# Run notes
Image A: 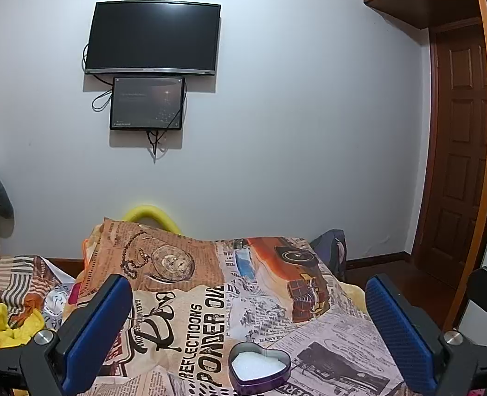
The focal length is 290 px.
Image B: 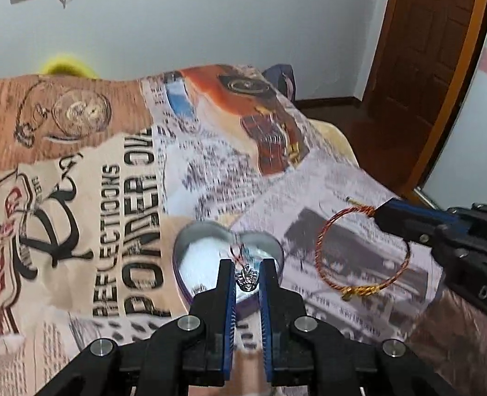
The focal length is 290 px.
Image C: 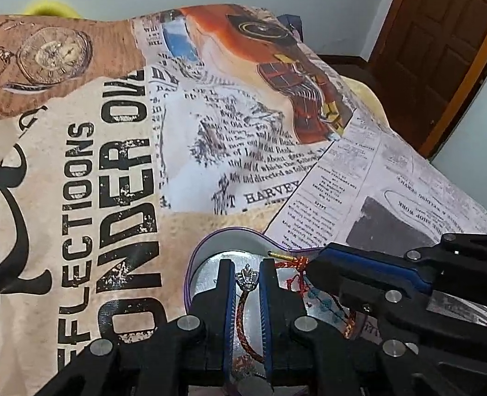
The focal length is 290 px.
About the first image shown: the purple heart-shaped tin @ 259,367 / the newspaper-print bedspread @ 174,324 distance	184 mm
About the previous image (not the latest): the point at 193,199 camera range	318 mm
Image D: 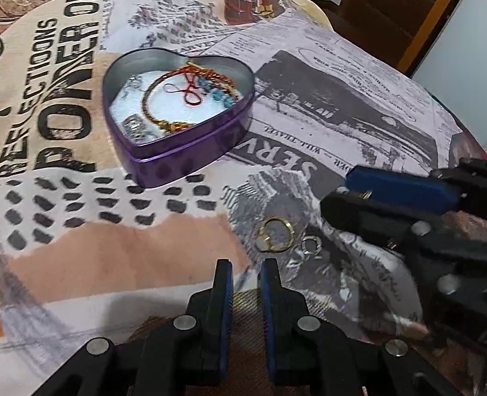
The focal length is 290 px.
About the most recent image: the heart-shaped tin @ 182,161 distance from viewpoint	153 mm
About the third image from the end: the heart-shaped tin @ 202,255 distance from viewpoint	257 mm
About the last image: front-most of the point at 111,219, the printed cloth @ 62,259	the printed cloth @ 62,259
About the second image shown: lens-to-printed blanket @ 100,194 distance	307 mm
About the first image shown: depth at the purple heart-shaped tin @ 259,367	393 mm
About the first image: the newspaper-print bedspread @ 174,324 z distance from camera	490 mm
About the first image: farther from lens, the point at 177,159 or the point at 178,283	the point at 177,159
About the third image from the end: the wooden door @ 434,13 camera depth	1227 mm
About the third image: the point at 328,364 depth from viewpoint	61 mm
